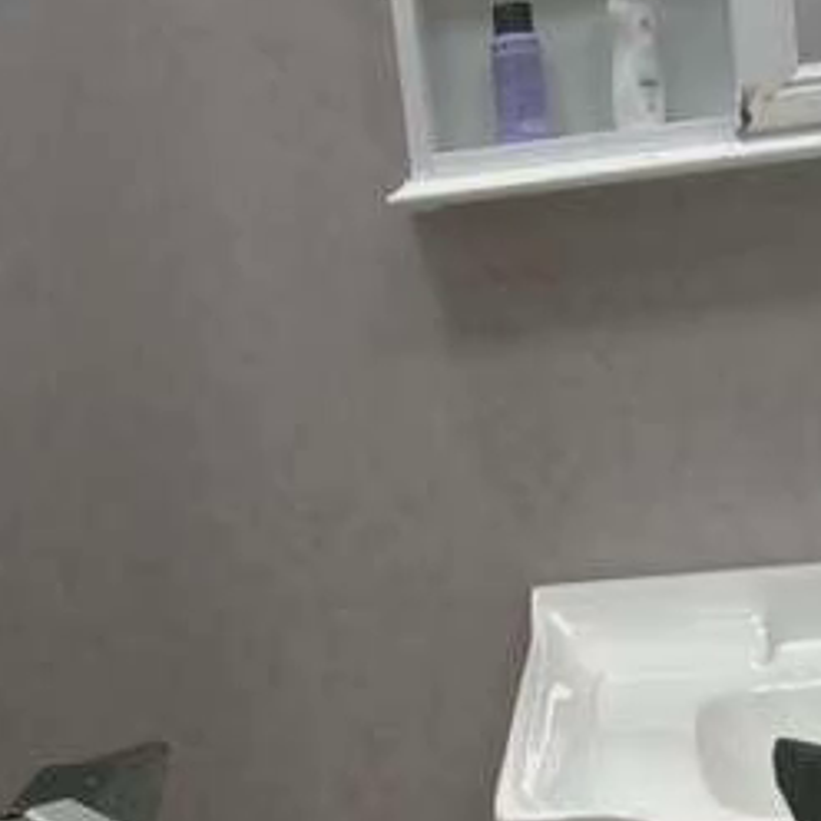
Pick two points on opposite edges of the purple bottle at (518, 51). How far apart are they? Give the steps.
Physical size ≈ 8.3 cm
Edge pixels: (514, 1), (525, 139)
Size in pixels = sqrt((525 - 514)^2 + (139 - 1)^2) = 138 px
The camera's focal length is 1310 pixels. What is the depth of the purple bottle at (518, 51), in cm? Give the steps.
Depth = focal length * physical size / size in pixels = 1310 * 8.3 / 138 = 78.8 cm
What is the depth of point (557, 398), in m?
0.885
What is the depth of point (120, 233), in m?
0.910
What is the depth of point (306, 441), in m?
0.916
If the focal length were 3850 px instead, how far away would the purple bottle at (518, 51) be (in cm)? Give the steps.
Depth = focal length * physical size / size in pixels = 3850 * 8.3 / 138 = 231.6 cm
